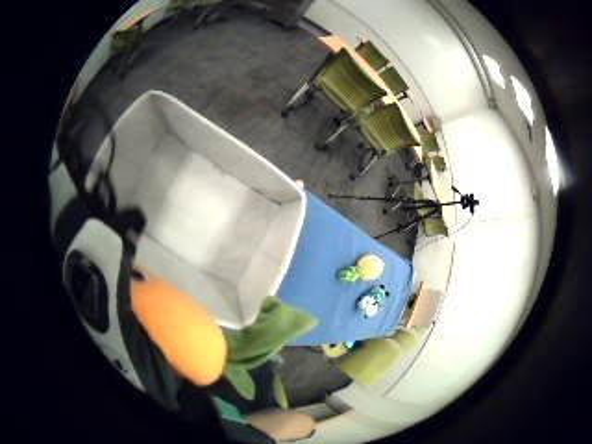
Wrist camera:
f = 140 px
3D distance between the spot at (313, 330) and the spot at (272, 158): 1.10 meters
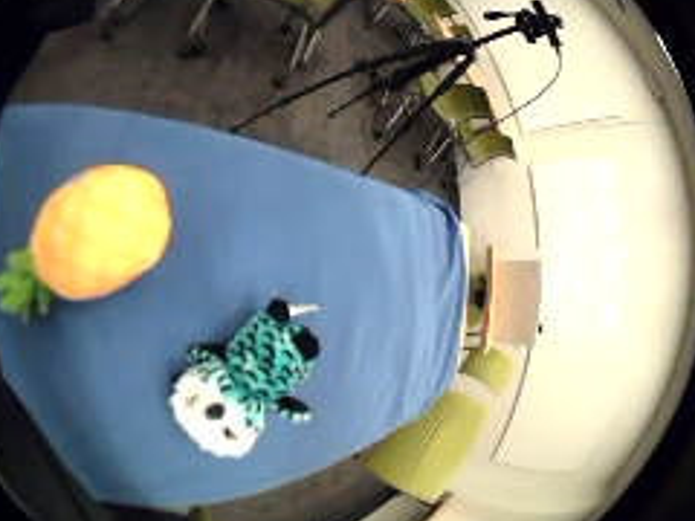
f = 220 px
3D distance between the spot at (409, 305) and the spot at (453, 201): 2.32 meters
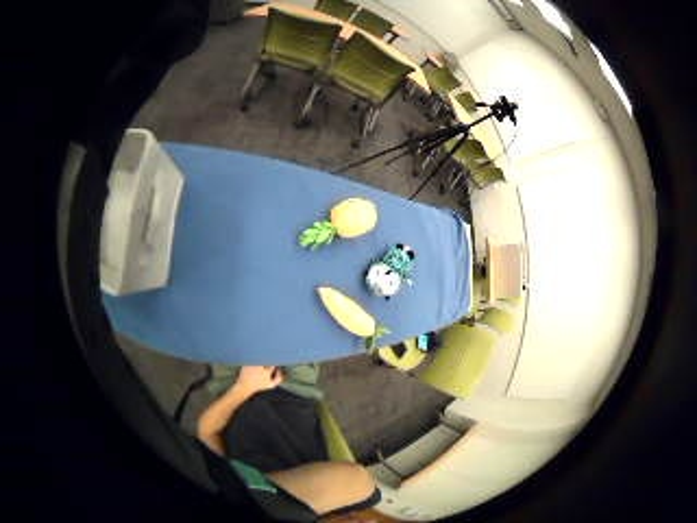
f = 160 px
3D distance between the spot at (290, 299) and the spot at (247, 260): 0.12 meters
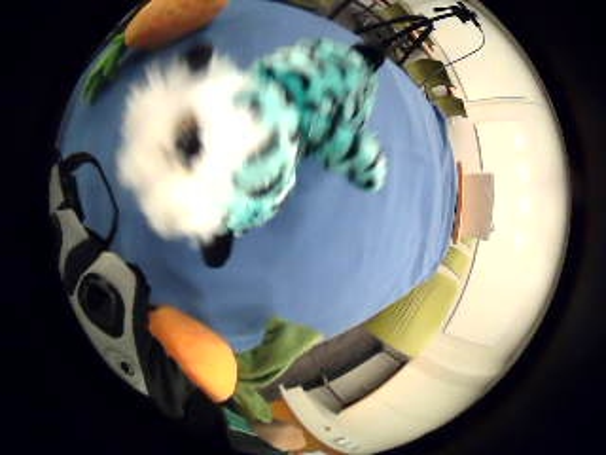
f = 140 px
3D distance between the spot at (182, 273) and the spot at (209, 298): 0.03 meters
